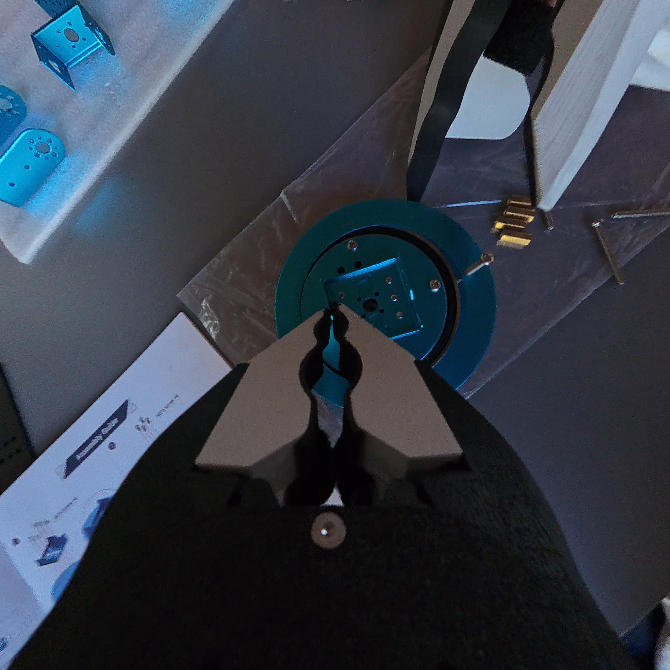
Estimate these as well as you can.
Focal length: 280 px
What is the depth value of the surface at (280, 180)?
~19.1 cm
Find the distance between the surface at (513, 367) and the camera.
~16.0 cm
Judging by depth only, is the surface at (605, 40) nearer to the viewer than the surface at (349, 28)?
yes
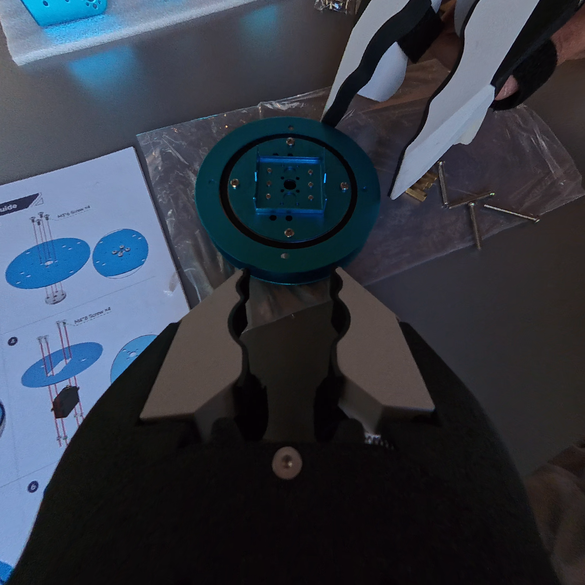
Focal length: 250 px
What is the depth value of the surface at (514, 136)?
~20.3 cm
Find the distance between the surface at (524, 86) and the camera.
~13.9 cm
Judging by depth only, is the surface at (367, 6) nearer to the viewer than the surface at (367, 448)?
no
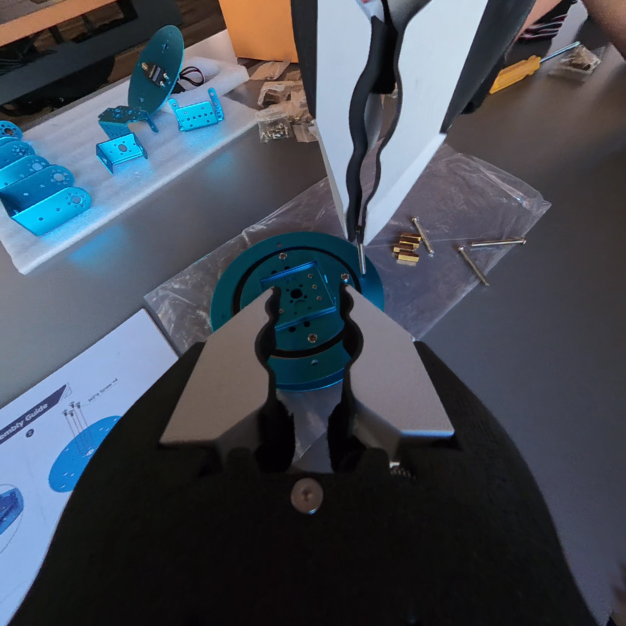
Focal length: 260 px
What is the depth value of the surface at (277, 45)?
~38.6 cm
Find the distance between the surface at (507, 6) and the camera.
~8.6 cm
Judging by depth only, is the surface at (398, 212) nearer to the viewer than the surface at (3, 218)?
yes
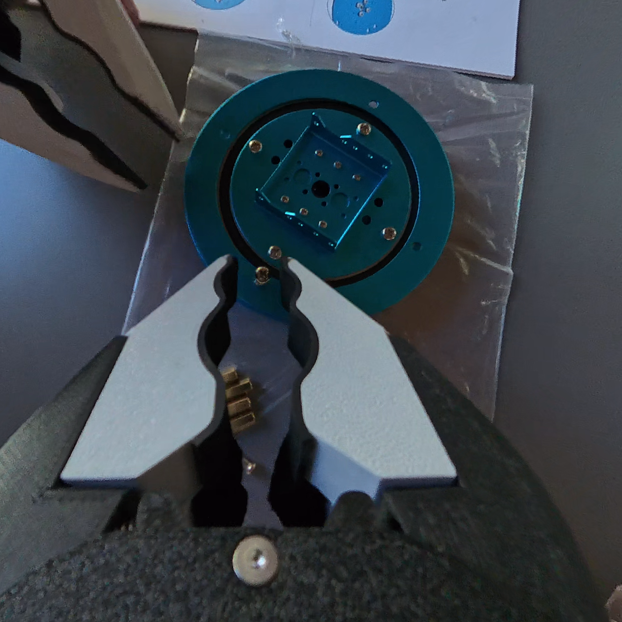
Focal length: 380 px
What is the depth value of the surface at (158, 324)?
~9.4 cm
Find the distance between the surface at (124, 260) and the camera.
~17.2 cm
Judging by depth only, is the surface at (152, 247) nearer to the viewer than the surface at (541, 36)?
yes
